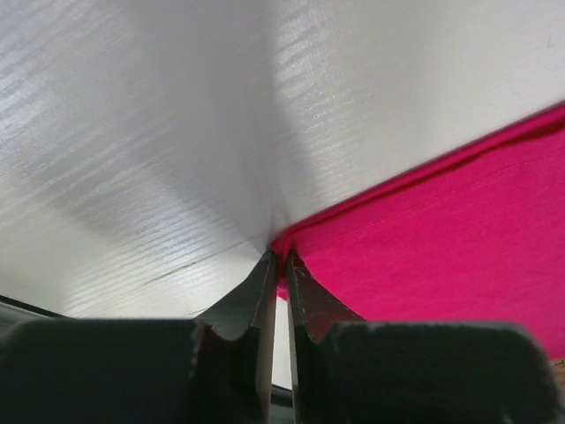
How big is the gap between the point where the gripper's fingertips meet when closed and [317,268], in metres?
0.019

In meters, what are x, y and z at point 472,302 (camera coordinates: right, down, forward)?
(0.130, 0.059, 0.238)

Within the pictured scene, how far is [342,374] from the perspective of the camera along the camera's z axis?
0.037 meters

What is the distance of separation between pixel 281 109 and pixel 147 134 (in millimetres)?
35

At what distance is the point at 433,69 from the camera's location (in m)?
0.089

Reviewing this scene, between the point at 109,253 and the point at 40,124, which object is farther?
the point at 109,253

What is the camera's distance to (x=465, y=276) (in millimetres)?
199

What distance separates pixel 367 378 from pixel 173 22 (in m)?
0.072

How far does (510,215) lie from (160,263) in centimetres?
15.2

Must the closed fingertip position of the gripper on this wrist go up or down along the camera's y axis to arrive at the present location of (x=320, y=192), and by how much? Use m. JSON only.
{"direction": "up", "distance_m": 0.026}

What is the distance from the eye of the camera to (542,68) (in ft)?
0.312

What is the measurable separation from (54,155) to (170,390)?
80 mm

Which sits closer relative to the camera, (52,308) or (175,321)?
(175,321)

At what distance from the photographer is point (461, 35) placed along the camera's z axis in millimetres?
83

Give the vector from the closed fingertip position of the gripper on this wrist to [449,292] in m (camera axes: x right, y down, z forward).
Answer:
(0.105, 0.030, 0.065)

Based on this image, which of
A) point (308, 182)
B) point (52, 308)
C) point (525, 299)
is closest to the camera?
point (308, 182)

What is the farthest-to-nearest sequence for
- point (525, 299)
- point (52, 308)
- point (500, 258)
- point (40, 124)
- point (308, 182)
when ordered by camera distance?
point (525, 299) → point (500, 258) → point (52, 308) → point (308, 182) → point (40, 124)

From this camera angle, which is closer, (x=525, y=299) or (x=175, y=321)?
(x=175, y=321)

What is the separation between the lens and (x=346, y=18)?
0.245ft

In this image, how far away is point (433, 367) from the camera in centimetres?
3.1

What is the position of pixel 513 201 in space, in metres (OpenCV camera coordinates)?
(0.097, -0.007, 0.146)

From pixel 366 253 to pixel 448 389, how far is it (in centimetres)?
12.9

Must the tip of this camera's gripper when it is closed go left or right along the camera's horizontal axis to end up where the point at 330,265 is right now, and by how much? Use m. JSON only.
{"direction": "right", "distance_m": 0.023}

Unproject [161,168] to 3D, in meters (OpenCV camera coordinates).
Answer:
(-0.034, -0.014, 0.097)

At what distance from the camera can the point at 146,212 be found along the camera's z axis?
10.9 cm

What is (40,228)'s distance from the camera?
0.106 metres

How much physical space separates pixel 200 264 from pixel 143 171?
5.3 cm
